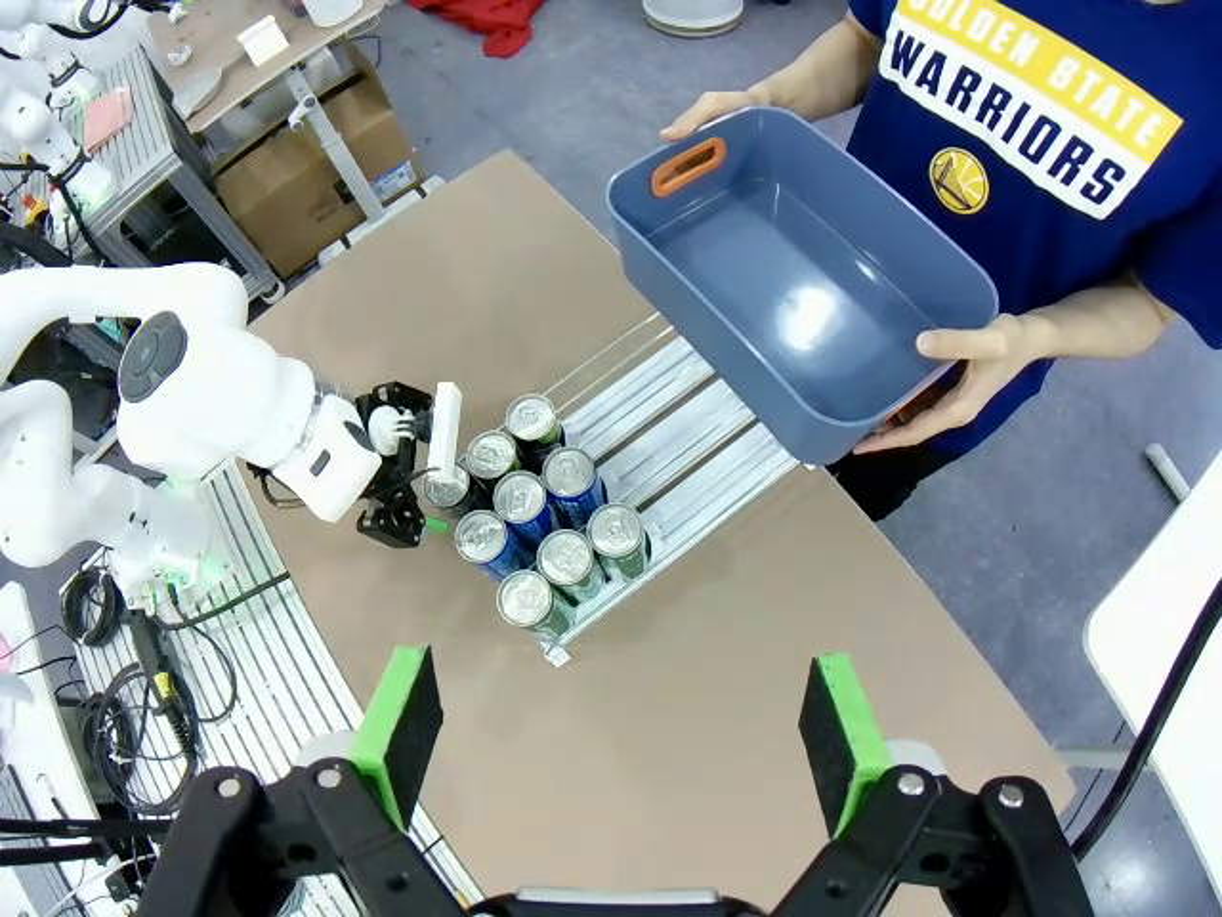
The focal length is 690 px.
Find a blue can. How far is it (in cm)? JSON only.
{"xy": [569, 476], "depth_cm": 65.2}
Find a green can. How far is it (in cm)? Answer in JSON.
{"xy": [617, 533], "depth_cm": 62.9}
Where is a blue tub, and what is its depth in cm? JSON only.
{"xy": [804, 277], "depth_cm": 57.7}
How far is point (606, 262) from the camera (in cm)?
90.0
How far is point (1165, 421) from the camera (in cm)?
160.1
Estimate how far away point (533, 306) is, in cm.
89.0
